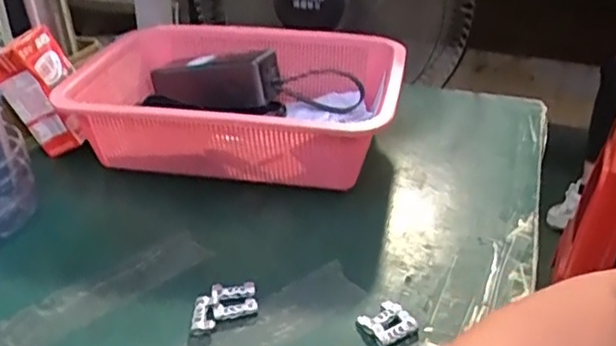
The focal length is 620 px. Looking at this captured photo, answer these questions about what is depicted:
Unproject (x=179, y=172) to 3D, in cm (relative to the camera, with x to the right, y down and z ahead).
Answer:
(-11.7, 0.0, 56.7)

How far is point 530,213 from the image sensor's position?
53.2 centimetres

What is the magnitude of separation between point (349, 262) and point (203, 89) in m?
0.259

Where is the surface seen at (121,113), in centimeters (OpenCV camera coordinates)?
(-15.6, -5.0, 52.2)

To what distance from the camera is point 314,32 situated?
0.677 meters

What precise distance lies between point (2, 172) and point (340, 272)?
0.284m

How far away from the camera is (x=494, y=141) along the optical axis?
25.37 inches

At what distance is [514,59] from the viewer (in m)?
2.283

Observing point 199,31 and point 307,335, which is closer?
point 307,335

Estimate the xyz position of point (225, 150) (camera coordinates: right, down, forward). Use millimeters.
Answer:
(-70, -20, 532)

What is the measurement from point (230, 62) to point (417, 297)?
295mm

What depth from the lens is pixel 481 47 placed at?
2.122 m

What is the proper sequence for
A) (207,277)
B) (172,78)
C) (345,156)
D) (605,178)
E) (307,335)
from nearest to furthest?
(307,335) → (207,277) → (345,156) → (172,78) → (605,178)

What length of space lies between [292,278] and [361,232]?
86 millimetres

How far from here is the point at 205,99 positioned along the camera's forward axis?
639mm

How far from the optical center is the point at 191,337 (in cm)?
40.7

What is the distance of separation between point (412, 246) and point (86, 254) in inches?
10.12

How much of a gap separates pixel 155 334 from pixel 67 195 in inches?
8.00

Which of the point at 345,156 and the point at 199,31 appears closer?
the point at 345,156

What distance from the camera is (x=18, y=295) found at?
1.491ft

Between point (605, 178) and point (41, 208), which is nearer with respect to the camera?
point (41, 208)

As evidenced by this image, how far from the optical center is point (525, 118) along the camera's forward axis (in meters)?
0.667

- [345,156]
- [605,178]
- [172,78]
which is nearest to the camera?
[345,156]
